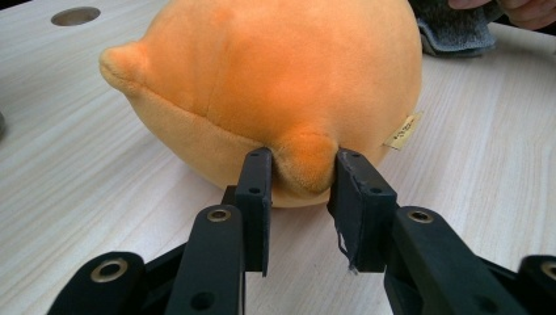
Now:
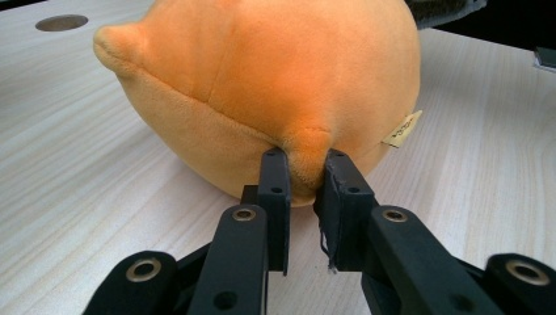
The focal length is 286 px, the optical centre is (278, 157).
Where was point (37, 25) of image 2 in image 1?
[52, 19]
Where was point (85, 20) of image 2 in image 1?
[98, 12]
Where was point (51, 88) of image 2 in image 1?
[69, 87]
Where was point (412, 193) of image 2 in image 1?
[412, 194]
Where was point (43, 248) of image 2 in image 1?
[71, 244]
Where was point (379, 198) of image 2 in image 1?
hidden
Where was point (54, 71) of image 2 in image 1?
[71, 68]
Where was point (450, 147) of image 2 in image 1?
[455, 146]
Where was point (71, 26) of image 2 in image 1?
[85, 20]
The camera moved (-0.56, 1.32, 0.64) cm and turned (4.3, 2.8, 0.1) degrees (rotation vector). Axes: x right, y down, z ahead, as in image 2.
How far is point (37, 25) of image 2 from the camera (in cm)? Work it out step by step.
Match in image 1: (52, 19)
Lens distortion: small
Corrected for the turn = (52, 19) rotated by (-4.3, -2.8, -0.1) degrees = (36, 40)
Parallax in y = 40 - 25 = 15 px
Pixels from centre = 40 - 157 = -117 px
Depth = (focal length · move down - pixels from centre · move ahead) / parallax = (286 · 1.32 - (-117) · 0.64) / 15 = (377.52 - (-74.88)) / 15 = 452.4 / 15 = 30.2 cm
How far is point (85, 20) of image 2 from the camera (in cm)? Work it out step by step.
Match in image 1: (98, 12)
Lens distortion: small
Corrected for the turn = (98, 12) rotated by (-4.3, -2.8, -0.1) degrees = (84, 34)
Parallax in y = 34 - 20 = 14 px
Pixels from centre = 34 - 157 = -123 px
Depth = (focal length · move down - pixels from centre · move ahead) / parallax = (286 · 1.32 - (-123) · 0.64) / 14 = (377.52 - (-78.72)) / 14 = 456.24 / 14 = 32.6 cm
